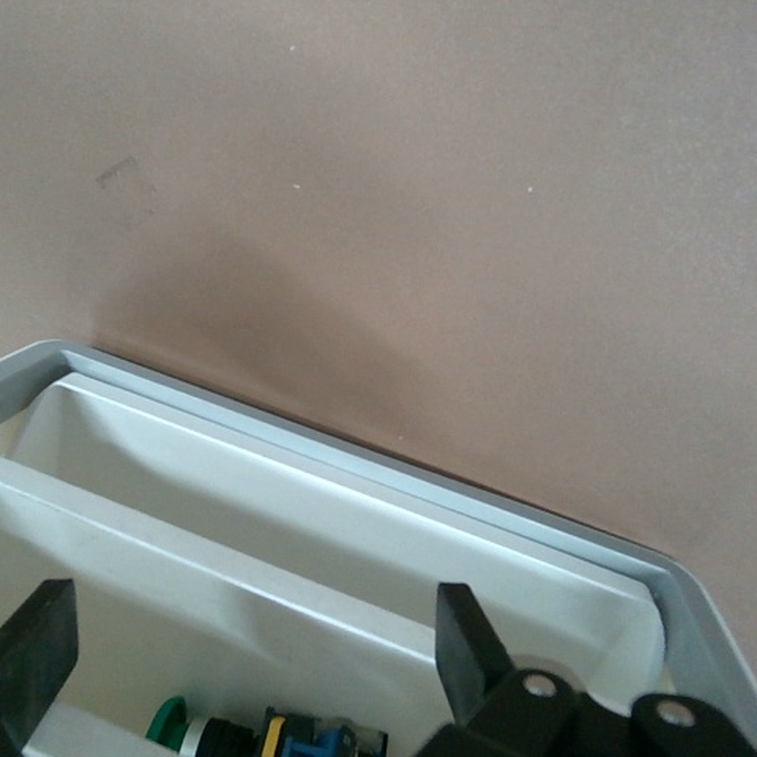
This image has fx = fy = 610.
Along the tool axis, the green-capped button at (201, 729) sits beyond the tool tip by 1.2 inches.
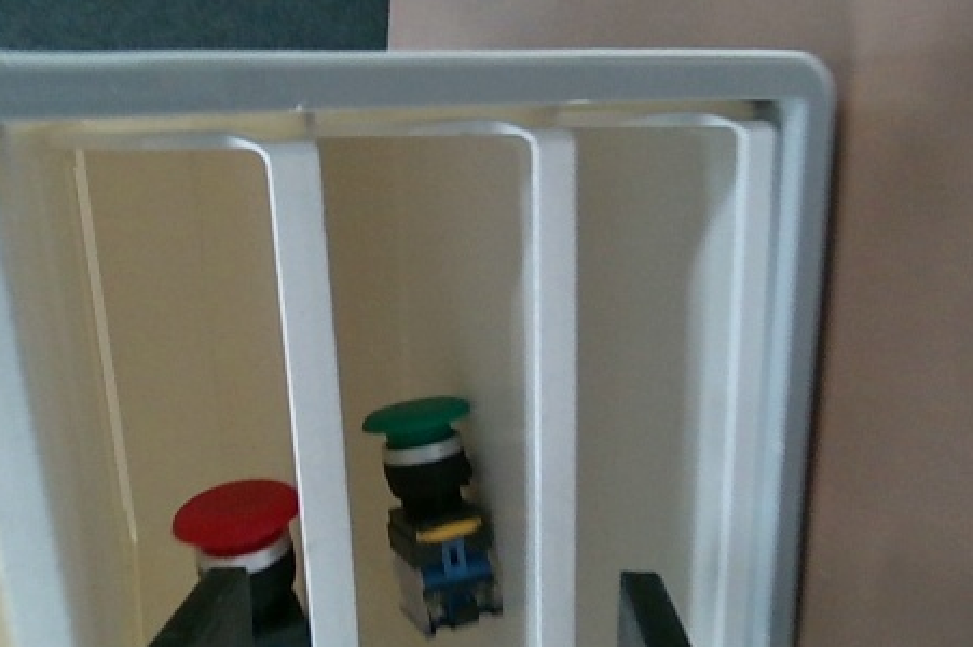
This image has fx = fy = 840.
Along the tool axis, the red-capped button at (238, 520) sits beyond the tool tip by 4.1 inches.
